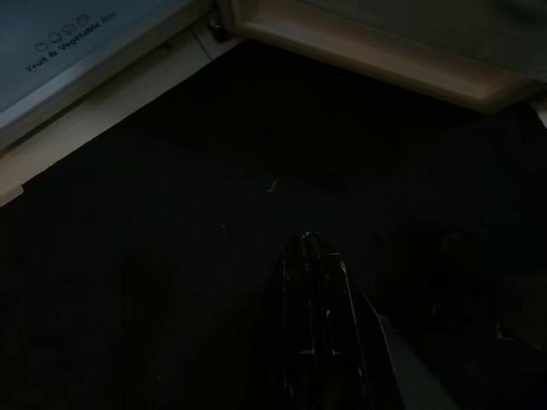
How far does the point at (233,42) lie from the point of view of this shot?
65.3 centimeters
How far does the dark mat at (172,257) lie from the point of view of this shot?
62.2 centimeters
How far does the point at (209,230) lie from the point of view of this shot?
62.8 centimeters
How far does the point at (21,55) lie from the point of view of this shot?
49.4 centimeters
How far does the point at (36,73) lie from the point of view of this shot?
52.8 centimeters
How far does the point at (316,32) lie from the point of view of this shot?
57.7 centimeters
